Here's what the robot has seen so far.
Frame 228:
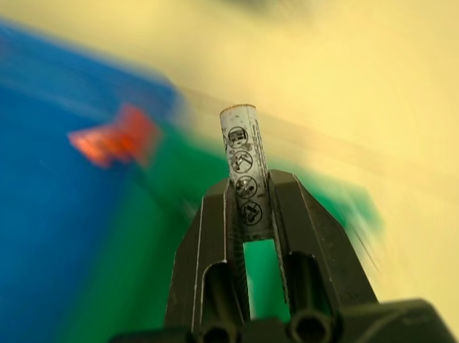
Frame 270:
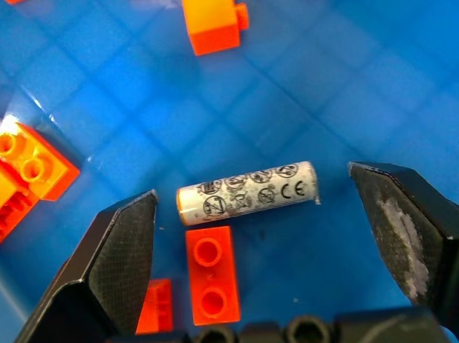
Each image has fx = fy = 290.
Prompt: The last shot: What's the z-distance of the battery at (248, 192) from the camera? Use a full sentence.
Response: The distance from the camera to the battery at (248, 192) is 101 millimetres.

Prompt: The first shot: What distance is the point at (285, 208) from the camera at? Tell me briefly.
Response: The point at (285, 208) is at a depth of 71 millimetres.

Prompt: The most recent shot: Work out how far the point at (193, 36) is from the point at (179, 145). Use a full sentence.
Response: A straight line from the point at (193, 36) to the point at (179, 145) would be 43 millimetres long.

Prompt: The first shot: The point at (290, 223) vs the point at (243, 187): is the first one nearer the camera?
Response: yes

